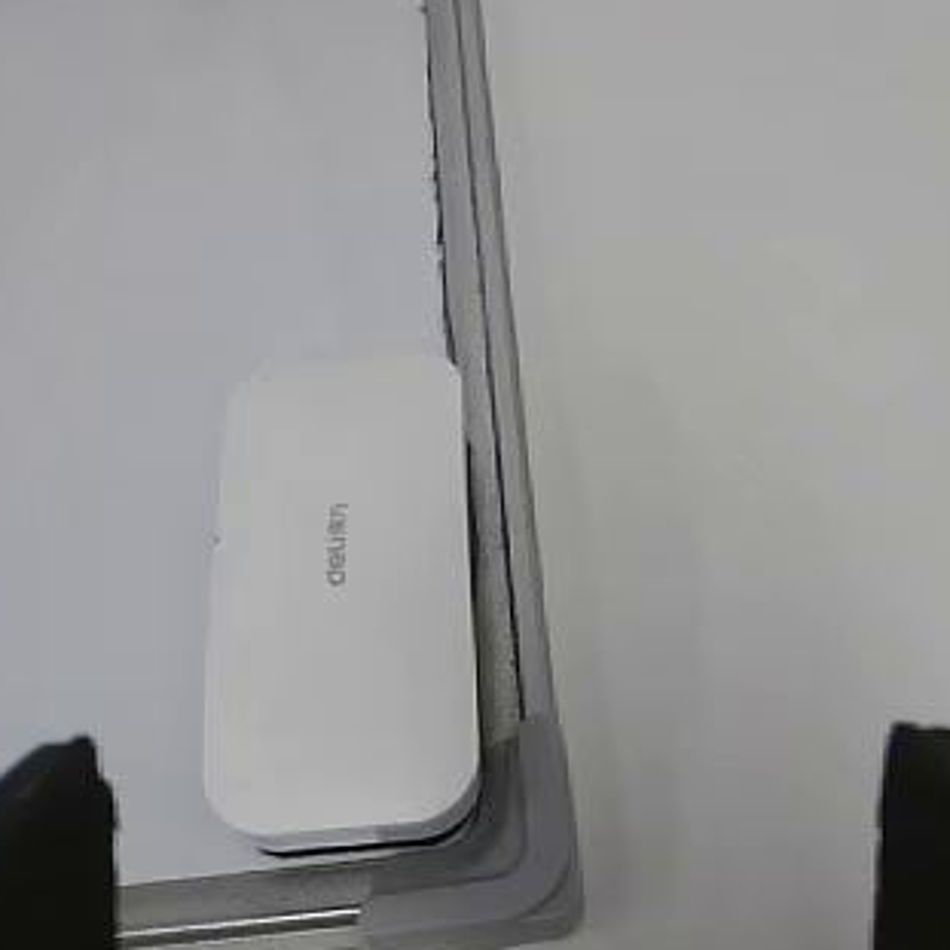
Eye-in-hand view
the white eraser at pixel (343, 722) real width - 6cm
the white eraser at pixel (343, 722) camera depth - 32cm
